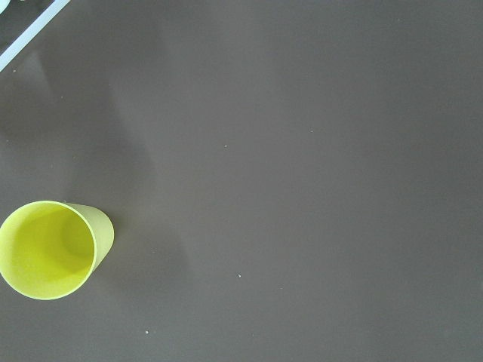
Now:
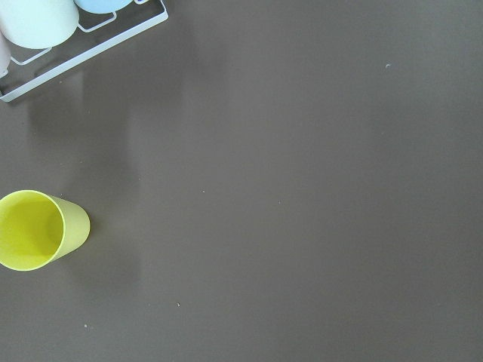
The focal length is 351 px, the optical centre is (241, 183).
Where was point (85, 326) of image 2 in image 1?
[146, 332]
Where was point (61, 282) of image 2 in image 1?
[102, 295]
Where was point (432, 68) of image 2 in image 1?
out of view
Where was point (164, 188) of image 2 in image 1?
[180, 157]
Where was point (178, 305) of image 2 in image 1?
[238, 276]
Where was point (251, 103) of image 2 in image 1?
[246, 29]
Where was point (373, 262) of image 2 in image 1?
[427, 163]
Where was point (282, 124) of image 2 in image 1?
[287, 43]
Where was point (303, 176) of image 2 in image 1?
[328, 94]
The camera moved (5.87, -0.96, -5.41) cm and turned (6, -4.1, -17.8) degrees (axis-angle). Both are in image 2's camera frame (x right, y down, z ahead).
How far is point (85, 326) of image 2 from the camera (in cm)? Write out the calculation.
In image 1: (146, 332)
Lens distortion: small
With the camera's turn undone = (146, 332) rotated by (-6, 4.1, 17.8) degrees = (121, 339)
Shift in x = 121 - 85 = 36 px
Pixels from centre = 121 - 241 = -120 px
Depth = (focal length * move right - pixels from centre * move ahead) / shift = (351 * 5.87 - (-120) * (-5.41)) / 36 = (2060.37 - 649.2) / 36 = 1411.17 / 36 = 39.2 cm
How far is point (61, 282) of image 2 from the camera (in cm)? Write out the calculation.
In image 1: (102, 295)
Lens distortion: small
With the camera's turn undone = (102, 295) rotated by (-6, 4.1, 17.8) degrees = (93, 287)
Shift in x = 93 - 61 = 32 px
Pixels from centre = 93 - 241 = -148 px
Depth = (focal length * move right - pixels from centre * move ahead) / shift = (351 * 5.87 - (-148) * (-5.41)) / 32 = (2060.37 - 800.68) / 32 = 1259.69 / 32 = 39.4 cm
